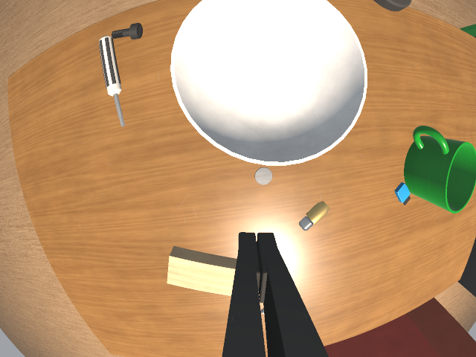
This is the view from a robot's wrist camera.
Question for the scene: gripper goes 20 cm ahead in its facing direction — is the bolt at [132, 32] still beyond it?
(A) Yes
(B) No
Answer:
B
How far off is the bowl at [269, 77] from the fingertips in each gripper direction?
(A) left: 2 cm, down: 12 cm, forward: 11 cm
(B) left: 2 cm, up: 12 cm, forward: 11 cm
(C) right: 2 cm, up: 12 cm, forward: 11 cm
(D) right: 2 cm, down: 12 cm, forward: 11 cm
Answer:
C
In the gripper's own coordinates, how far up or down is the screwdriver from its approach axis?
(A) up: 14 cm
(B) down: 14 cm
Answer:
A
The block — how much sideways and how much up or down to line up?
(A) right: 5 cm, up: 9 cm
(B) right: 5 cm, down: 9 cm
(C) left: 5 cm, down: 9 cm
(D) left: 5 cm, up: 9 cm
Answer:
C
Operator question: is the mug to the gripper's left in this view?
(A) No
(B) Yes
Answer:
A
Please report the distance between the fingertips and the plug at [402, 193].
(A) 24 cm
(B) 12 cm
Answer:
A
